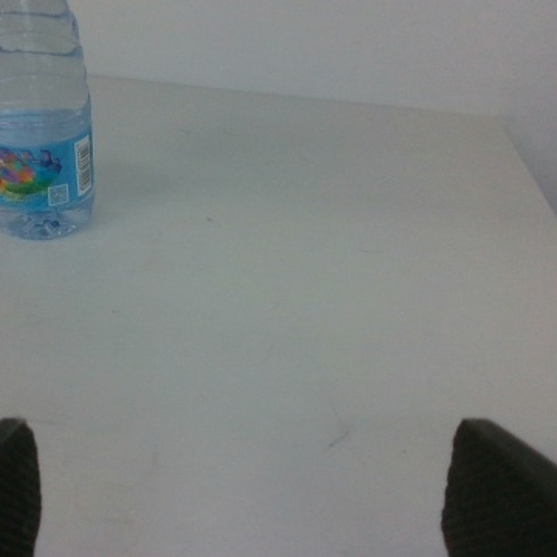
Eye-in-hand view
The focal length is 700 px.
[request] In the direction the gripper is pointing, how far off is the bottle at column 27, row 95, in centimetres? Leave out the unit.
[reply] 26.5
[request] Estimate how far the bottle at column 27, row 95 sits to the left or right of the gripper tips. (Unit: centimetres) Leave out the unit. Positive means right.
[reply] -10.1
